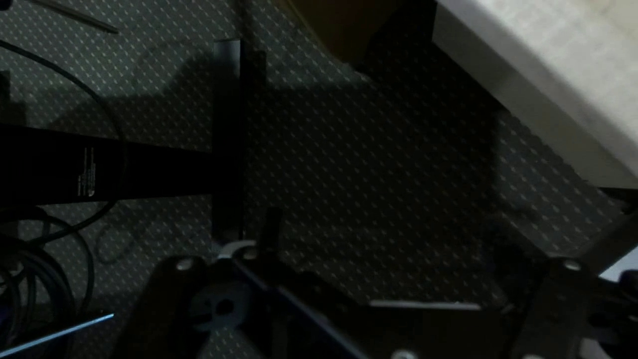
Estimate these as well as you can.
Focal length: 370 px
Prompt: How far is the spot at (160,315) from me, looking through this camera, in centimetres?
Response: 8.6 centimetres

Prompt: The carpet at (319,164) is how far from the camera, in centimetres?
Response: 83.4 centimetres

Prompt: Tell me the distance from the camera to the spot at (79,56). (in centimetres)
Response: 100.3 centimetres

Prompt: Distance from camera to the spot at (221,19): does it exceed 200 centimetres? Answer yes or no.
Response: no

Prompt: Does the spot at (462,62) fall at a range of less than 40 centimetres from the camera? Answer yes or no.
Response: no

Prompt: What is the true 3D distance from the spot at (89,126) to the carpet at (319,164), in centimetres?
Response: 66.4 centimetres

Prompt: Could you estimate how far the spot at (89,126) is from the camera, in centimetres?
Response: 100.4 centimetres

